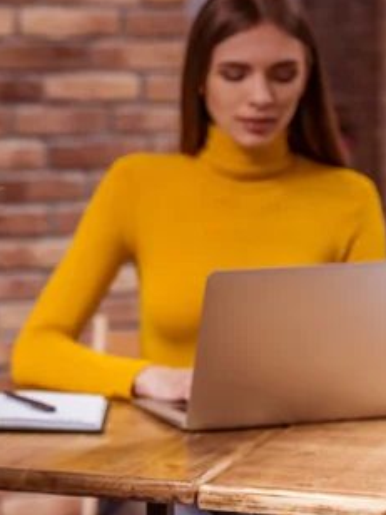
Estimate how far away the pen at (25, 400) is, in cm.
289.7
